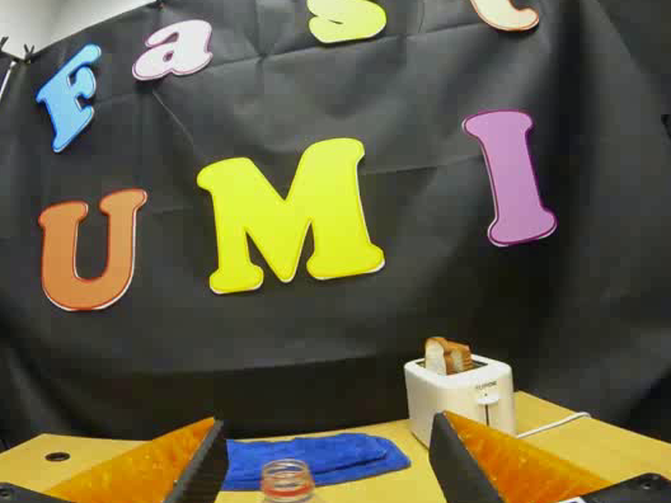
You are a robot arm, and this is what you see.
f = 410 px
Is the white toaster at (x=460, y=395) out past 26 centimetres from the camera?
yes
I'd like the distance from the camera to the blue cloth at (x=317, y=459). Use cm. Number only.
52.9
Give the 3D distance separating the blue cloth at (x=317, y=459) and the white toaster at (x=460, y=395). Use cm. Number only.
24.2
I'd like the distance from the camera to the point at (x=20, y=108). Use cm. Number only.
85.8
